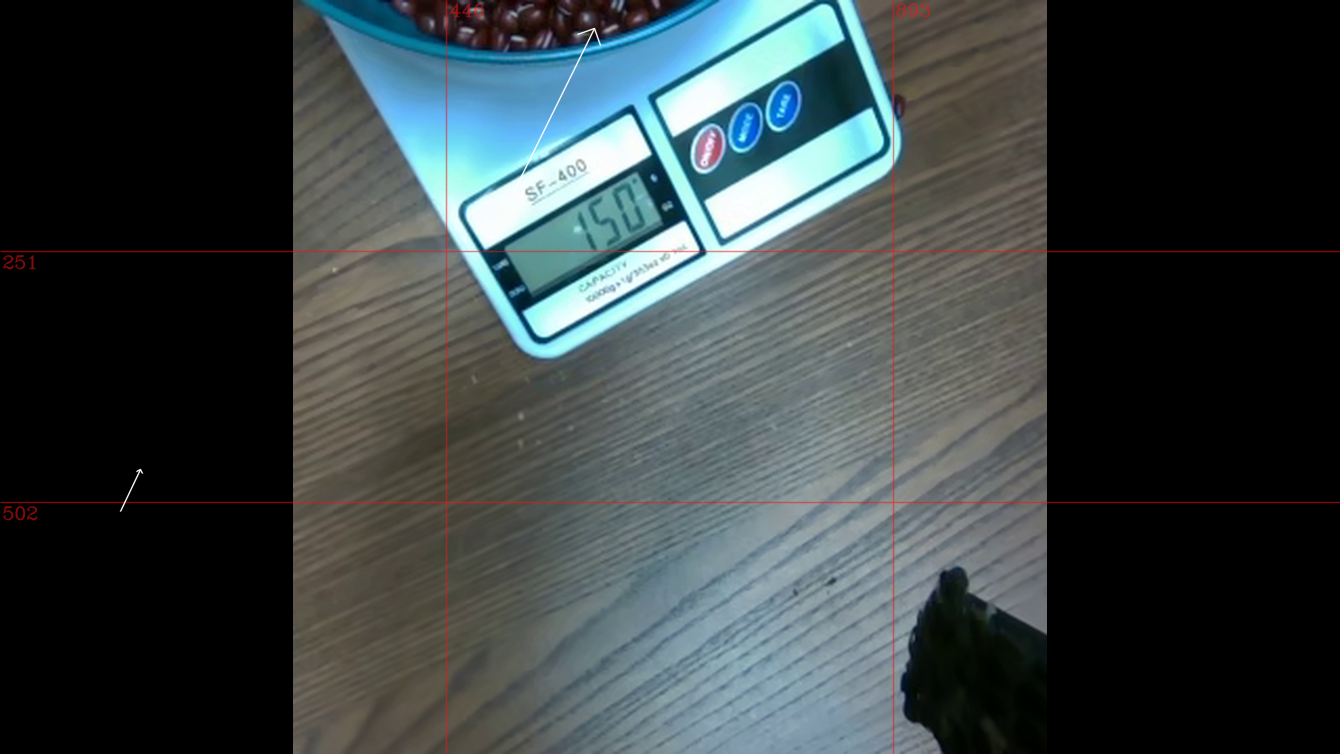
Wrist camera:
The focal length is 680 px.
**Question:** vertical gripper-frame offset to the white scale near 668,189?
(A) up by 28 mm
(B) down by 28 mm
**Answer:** A

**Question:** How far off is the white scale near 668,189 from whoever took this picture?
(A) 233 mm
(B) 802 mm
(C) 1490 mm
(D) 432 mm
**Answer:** A

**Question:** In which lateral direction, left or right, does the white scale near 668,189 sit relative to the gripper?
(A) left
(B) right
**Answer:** B

